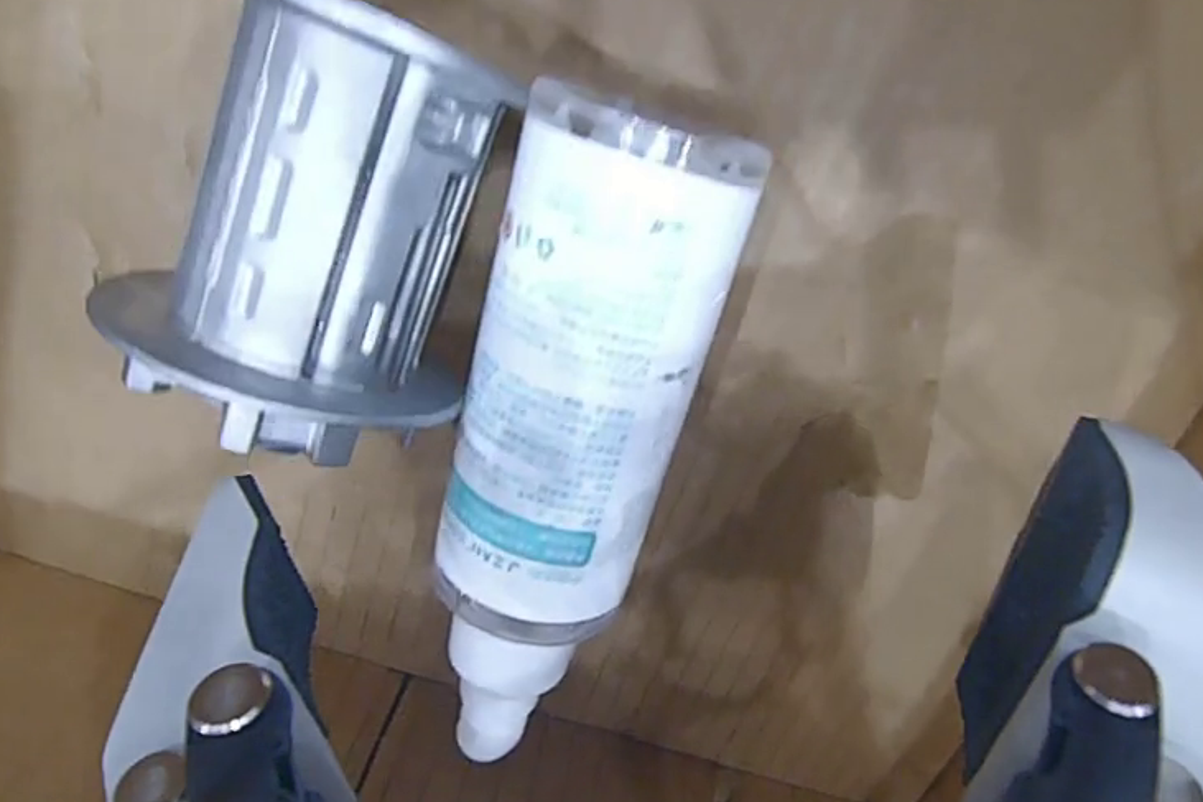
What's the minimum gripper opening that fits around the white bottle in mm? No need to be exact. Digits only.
35
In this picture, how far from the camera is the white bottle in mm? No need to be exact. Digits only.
113
